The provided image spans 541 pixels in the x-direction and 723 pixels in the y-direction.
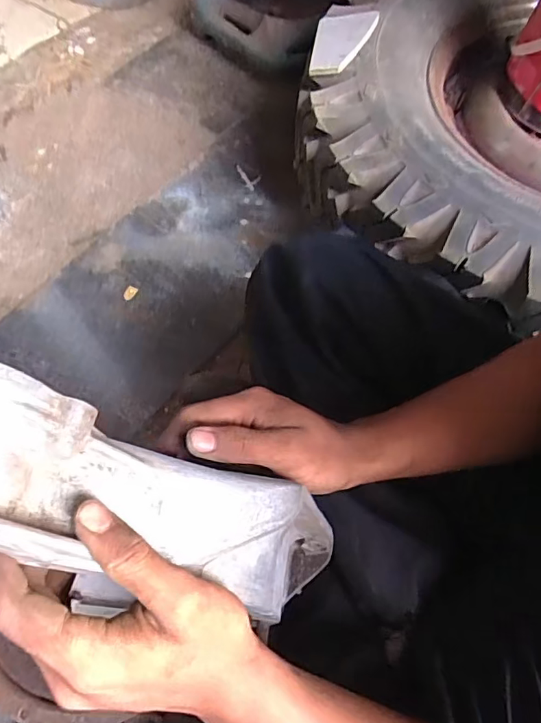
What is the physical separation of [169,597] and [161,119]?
98.7cm

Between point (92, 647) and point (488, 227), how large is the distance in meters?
0.53

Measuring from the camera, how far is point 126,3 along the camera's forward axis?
119.9cm

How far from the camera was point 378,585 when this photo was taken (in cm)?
43.1

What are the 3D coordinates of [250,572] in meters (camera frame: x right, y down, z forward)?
(-0.012, 0.128, 0.301)

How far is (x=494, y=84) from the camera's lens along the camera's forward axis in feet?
2.23

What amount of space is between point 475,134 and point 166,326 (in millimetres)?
500

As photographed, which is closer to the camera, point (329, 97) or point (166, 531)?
point (166, 531)

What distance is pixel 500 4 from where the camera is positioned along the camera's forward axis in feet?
2.50

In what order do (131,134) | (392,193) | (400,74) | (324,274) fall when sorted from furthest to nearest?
(131,134) > (400,74) > (392,193) > (324,274)

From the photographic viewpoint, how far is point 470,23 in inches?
30.30

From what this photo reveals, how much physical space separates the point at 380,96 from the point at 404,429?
47.0cm

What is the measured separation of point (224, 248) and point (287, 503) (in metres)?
0.59

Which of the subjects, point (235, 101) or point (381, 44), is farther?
point (235, 101)

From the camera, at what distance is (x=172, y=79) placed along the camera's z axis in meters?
1.03

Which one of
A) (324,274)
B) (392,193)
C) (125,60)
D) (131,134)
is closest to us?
(324,274)

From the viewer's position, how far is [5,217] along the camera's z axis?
2.860 feet

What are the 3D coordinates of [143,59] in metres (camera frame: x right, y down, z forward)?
(-0.250, -0.596, 1.073)

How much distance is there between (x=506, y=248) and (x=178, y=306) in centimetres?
44.7

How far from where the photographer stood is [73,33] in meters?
1.15

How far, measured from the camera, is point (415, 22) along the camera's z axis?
0.72 metres

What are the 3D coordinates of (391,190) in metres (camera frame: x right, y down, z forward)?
(0.139, -0.193, 0.592)

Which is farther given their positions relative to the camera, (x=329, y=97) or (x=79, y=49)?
(x=79, y=49)
